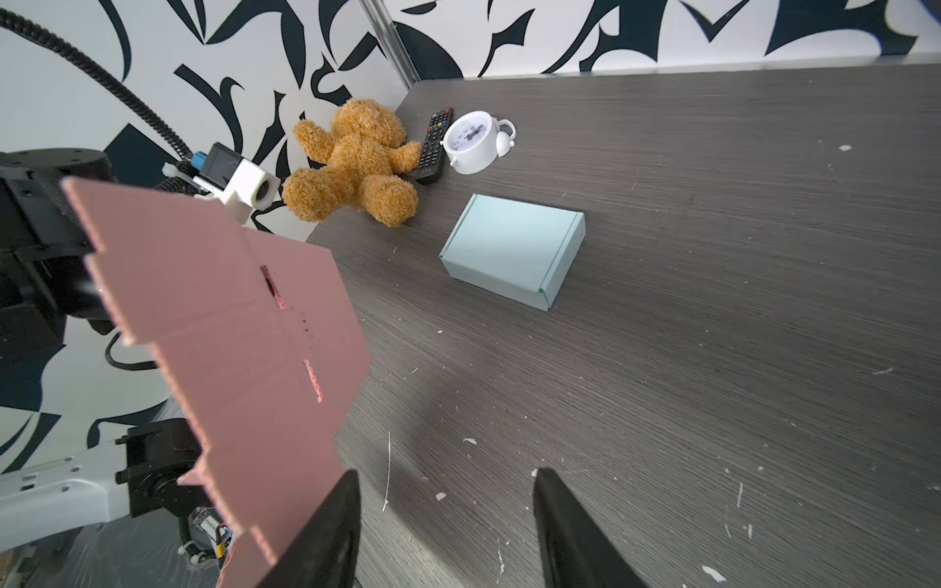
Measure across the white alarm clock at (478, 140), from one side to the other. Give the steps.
True size ≈ 9.3 cm
Edge pixels: (462, 116), (492, 161)
Size in pixels = √((492 - 462)² + (161 - 116)²) = 54 px
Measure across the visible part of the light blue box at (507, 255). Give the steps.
True size ≈ 11.1 cm
Edge pixels: (494, 292), (527, 203)
Size in pixels = √((527 - 494)² + (292 - 203)²) = 95 px
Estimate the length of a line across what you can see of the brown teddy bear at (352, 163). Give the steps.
True size ≈ 18.8 cm
Edge pixels: (349, 206), (357, 99)
Size in pixels = √((357 - 349)² + (206 - 99)²) = 107 px
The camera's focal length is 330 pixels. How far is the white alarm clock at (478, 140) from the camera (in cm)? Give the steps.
Depth = focal length · true size / size in pixels = 330 · 9.3 / 54 = 56.8 cm
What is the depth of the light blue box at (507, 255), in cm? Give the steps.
Depth = focal length · true size / size in pixels = 330 · 11.1 / 95 = 38.6 cm
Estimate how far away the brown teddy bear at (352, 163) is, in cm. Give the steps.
Depth = focal length · true size / size in pixels = 330 · 18.8 / 107 = 58.0 cm
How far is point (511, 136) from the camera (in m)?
0.53
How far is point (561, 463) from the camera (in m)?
0.31
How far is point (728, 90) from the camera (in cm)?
40.2
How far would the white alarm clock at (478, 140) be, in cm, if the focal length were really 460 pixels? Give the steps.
Depth = focal length · true size / size in pixels = 460 · 9.3 / 54 = 79.2 cm
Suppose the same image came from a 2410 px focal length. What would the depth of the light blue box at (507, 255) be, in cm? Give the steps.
Depth = focal length · true size / size in pixels = 2410 · 11.1 / 95 = 281.6 cm
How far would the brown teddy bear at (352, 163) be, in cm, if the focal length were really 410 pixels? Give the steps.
Depth = focal length · true size / size in pixels = 410 · 18.8 / 107 = 72.0 cm
